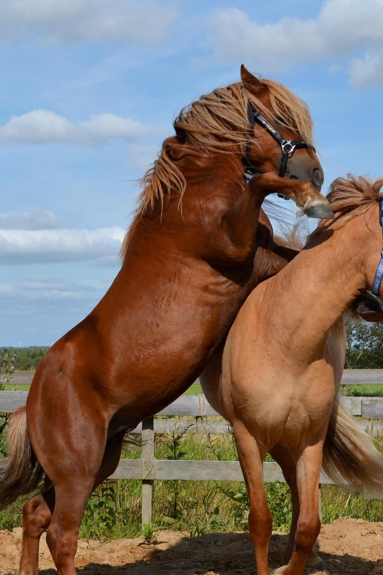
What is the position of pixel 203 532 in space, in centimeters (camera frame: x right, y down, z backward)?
(11, 223, -623)

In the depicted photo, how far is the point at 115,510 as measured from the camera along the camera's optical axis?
21.5ft

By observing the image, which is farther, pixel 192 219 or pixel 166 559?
pixel 166 559

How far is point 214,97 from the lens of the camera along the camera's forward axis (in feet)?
14.8

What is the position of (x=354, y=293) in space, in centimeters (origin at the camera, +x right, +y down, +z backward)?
(90, 4, -380)

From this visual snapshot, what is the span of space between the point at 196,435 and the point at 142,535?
1721 millimetres

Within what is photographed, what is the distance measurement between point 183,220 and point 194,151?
1.59 ft

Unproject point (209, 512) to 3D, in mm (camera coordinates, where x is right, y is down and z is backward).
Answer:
(171, 2200, -6707)

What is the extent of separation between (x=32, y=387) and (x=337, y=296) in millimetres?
2112

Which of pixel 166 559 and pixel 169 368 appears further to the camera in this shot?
pixel 166 559

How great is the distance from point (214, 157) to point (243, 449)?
1839mm

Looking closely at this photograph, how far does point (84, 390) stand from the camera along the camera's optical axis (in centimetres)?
435

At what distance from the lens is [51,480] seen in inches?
183

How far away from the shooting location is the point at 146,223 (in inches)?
178

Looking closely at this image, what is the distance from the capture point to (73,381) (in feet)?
14.4

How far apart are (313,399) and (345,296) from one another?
63 centimetres

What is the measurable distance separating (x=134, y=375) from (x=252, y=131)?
1.69 meters

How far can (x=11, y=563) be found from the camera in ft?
18.3

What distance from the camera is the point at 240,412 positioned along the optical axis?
4.10 meters

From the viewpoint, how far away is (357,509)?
6.71m

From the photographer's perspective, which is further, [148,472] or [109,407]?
[148,472]
